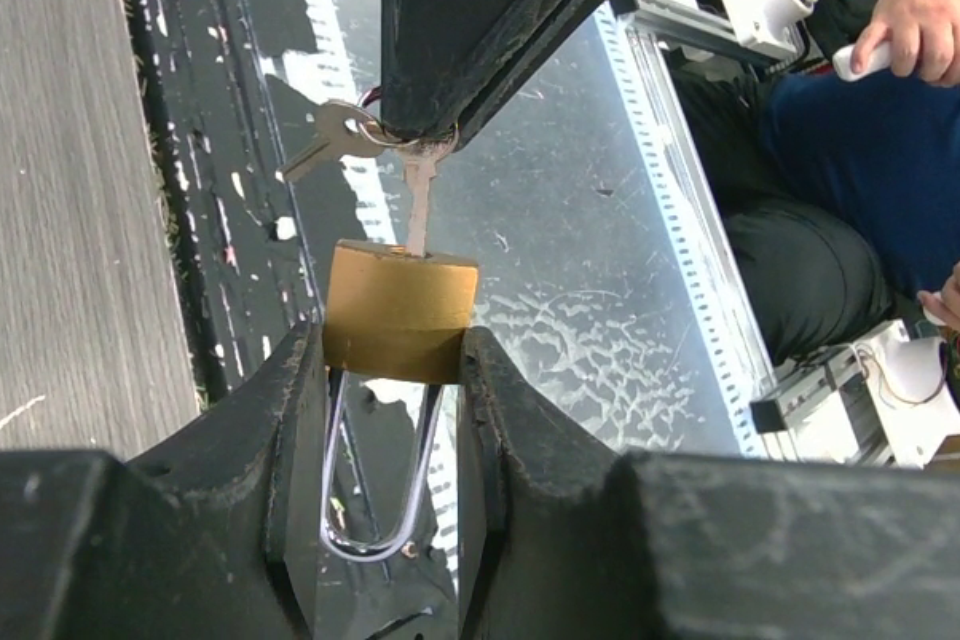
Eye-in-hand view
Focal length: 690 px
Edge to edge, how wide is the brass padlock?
1.2 inches
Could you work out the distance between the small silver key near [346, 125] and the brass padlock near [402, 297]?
1.4 inches
